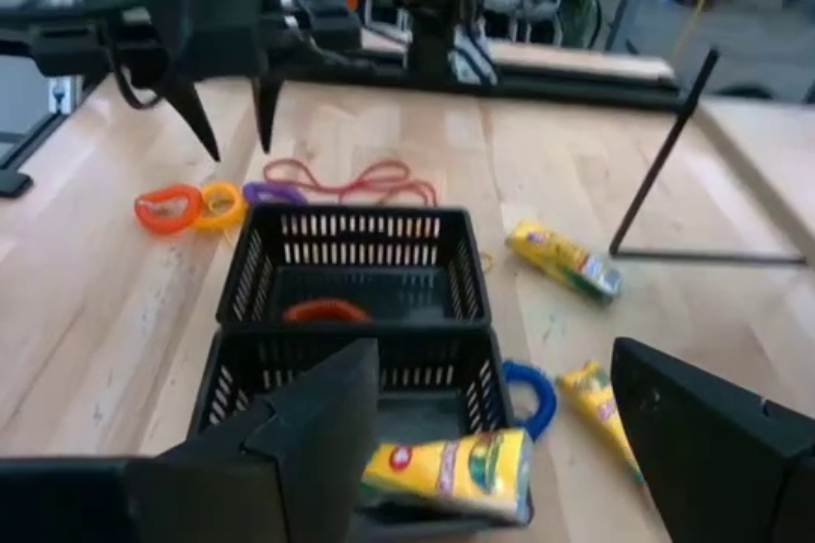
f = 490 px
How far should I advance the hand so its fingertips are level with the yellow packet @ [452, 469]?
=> 3.2 in
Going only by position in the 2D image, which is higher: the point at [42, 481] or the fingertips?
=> the fingertips
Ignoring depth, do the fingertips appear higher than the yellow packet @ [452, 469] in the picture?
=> yes
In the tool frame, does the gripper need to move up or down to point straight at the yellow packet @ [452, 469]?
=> down
